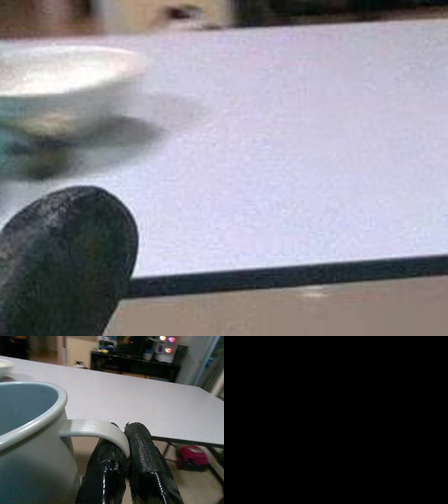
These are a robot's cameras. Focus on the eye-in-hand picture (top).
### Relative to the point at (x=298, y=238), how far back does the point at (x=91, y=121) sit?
13.2 cm

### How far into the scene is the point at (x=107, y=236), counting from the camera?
9.4 cm

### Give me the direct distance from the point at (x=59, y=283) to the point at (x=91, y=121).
46.9 cm

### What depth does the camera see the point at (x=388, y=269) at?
38.0 cm

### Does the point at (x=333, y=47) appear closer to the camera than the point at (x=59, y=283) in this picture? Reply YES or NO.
NO

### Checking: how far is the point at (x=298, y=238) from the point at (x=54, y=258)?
33.4 cm

